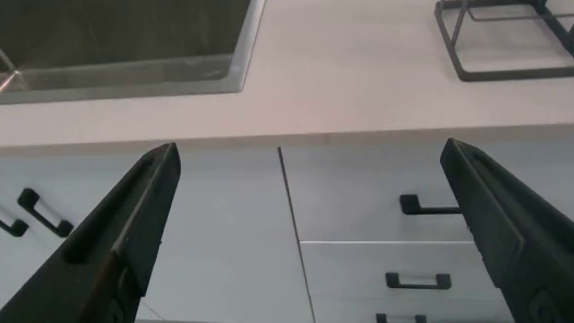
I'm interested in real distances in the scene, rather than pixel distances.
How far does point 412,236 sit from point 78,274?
0.46 metres

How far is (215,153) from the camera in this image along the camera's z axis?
0.34 meters

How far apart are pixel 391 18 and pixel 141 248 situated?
0.41m

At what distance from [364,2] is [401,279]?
1.363 feet

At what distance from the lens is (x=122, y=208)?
0.09m

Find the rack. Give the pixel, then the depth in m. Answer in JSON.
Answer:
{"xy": [523, 74], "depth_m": 0.331}

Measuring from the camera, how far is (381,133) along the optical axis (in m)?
0.31

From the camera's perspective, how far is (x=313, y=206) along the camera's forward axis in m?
0.42

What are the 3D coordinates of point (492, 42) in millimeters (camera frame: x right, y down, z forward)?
(216, -126, 371)

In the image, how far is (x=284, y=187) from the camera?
388mm

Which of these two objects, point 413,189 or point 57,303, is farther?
point 413,189

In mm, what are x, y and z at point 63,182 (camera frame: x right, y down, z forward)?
(-257, 24, 399)

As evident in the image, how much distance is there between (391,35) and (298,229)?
0.859 feet

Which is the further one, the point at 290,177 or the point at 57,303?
the point at 290,177

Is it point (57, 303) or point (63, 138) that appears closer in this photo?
point (57, 303)

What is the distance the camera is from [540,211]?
0.09 m

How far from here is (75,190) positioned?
1.348 feet

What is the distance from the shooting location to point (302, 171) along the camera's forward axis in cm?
36.3
